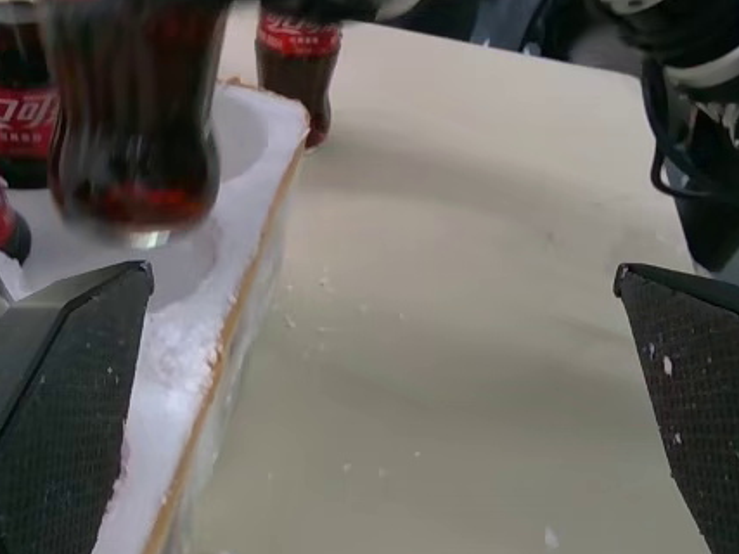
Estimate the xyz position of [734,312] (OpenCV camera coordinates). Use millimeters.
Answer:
(41, 4, 79)

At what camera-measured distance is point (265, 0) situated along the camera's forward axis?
193 mm

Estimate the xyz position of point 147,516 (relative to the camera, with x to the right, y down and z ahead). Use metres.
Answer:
(-0.058, 0.063, 0.178)

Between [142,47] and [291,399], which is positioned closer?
[142,47]

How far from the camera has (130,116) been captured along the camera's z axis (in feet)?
0.67

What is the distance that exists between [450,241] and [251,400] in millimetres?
174

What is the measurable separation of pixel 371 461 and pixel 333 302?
0.320 ft

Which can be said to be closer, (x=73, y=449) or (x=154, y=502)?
(x=73, y=449)

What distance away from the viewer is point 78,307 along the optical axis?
0.249 ft

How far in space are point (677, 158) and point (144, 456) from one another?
30.2 cm

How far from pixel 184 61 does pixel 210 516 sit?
0.583ft

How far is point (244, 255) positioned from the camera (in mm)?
251

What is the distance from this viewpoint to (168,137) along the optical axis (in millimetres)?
213

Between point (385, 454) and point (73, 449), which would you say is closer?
point (73, 449)

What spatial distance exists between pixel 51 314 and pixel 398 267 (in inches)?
13.21

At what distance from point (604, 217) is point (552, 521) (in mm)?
247

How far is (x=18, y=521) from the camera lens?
0.199ft

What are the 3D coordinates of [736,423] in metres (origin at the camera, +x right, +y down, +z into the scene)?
(0.040, 0.016, 0.078)

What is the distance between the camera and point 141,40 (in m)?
0.18

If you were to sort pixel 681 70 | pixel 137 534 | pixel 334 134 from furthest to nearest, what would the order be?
pixel 334 134
pixel 681 70
pixel 137 534

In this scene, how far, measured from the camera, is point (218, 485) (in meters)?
0.28

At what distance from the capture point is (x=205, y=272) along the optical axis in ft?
0.79

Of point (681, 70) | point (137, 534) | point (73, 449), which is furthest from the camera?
point (681, 70)
